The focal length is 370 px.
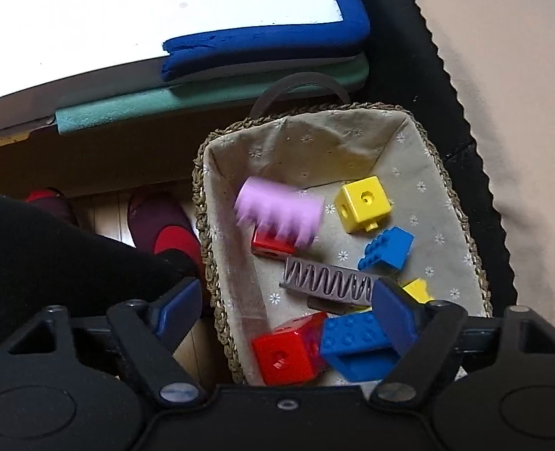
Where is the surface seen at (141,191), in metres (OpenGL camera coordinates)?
(-0.215, 0.051, -0.550)

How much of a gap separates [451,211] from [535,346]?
197 millimetres

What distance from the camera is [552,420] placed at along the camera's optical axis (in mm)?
44

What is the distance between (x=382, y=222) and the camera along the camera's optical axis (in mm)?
331

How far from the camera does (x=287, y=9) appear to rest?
0.339 meters

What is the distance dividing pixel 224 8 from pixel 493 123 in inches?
11.28

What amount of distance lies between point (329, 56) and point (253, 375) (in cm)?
30.6

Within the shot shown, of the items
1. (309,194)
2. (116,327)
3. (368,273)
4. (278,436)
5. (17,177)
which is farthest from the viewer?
(17,177)

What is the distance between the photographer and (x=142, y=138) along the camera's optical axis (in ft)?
1.430

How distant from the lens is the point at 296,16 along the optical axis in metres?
0.336

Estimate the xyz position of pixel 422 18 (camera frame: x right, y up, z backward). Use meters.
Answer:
(0.132, 0.187, -0.279)

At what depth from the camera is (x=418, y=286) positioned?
0.264m

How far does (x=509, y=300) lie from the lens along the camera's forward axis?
0.780ft

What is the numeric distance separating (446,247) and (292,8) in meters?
0.284

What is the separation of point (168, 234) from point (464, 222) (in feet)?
1.232

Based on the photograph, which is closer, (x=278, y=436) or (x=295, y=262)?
(x=278, y=436)

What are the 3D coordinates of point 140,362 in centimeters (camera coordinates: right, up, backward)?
(-2.9, -2.9, -7.1)

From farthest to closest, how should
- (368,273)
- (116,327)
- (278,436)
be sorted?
1. (368,273)
2. (116,327)
3. (278,436)

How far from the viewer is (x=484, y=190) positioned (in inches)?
9.98

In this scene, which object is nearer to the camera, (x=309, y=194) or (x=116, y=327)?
(x=116, y=327)

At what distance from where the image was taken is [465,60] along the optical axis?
0.853 feet

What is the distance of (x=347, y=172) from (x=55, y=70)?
12.42 inches

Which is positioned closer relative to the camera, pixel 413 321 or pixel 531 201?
pixel 413 321
